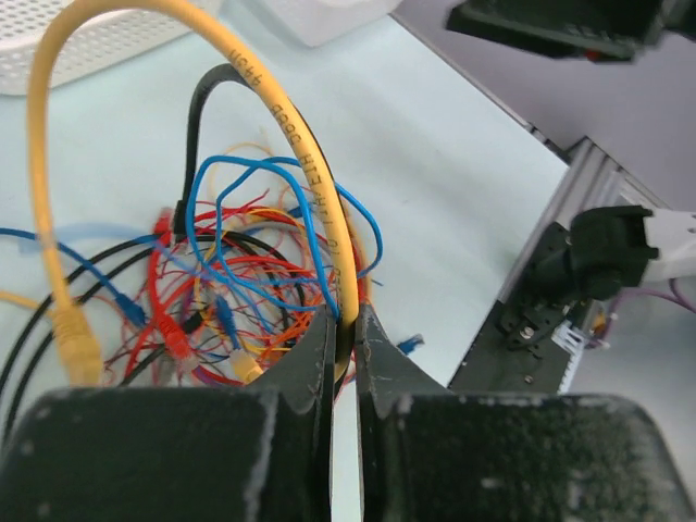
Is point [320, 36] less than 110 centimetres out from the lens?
Yes

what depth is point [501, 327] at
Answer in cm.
50.3 centimetres or so.

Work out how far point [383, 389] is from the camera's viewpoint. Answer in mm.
It's about 76 millimetres away.

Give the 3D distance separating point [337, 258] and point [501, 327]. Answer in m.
Roughly 0.430 metres.

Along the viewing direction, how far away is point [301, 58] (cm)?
Looks like 57.2 centimetres.

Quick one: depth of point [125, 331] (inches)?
The camera is 15.0 inches from point [125, 331].

